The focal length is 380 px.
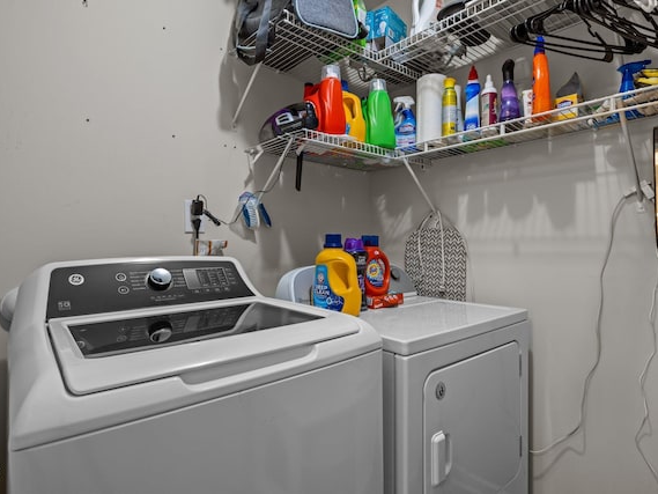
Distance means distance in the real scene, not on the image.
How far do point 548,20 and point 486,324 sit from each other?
1.32m

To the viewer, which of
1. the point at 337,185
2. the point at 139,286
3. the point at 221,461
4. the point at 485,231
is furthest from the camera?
the point at 337,185

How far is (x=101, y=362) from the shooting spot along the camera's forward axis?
29.2 inches

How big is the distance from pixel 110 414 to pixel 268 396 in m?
0.30

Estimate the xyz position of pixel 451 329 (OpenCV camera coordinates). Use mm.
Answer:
(427, 286, 1324)

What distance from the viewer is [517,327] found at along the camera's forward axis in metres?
1.62

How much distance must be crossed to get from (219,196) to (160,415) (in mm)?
1302

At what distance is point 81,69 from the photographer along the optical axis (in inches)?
58.4

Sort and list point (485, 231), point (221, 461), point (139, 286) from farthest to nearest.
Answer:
point (485, 231)
point (139, 286)
point (221, 461)

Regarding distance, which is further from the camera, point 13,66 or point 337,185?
point 337,185

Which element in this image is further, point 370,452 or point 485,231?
point 485,231

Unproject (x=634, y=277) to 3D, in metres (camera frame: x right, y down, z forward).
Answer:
(1.22, 0.12, 1.51)

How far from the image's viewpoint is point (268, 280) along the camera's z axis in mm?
2026

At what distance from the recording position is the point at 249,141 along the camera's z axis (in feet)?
6.44

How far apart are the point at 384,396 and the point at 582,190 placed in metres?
1.25

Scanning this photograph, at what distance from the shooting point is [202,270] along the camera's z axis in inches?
56.9

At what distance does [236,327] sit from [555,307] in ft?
4.75

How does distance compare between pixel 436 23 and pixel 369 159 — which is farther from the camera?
pixel 369 159

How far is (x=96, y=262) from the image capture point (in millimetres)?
1269

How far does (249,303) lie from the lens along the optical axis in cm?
138

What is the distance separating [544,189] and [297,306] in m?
1.28

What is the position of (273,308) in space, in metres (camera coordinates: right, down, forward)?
(-0.19, 0.21, 1.30)

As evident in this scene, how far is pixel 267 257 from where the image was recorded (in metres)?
2.03
